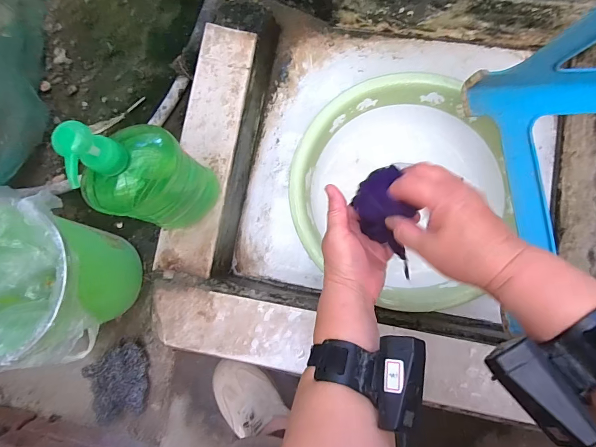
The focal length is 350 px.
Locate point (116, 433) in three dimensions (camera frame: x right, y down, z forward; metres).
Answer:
(-0.314, 0.364, 0.600)

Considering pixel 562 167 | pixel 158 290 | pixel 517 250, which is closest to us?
pixel 517 250

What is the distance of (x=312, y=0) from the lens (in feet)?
2.157

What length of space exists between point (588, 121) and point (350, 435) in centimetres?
61.8

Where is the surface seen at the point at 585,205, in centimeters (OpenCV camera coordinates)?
(44.6, -2.8, 53.9)

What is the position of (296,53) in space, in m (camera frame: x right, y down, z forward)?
(-0.002, -0.340, 0.695)

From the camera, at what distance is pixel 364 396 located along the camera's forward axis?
11.18 inches

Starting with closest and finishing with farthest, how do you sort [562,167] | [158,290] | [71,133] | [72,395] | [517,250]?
[517,250], [71,133], [158,290], [562,167], [72,395]

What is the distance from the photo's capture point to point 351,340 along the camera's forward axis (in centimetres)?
31.0

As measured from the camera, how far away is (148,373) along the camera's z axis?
0.624 metres

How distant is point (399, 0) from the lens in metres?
0.600

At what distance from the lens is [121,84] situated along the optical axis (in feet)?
2.298

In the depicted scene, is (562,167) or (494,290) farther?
(562,167)

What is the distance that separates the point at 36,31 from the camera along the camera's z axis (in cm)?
71.8

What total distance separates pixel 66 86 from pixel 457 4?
30.05 inches

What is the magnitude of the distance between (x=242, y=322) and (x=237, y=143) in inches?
11.26

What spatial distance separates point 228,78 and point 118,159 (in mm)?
295

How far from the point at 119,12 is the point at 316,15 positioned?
39.9 centimetres

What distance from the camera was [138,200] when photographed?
0.425m

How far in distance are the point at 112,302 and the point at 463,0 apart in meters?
0.766

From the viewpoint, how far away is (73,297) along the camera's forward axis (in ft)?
1.526

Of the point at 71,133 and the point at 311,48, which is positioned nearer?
the point at 71,133

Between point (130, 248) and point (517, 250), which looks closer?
point (517, 250)
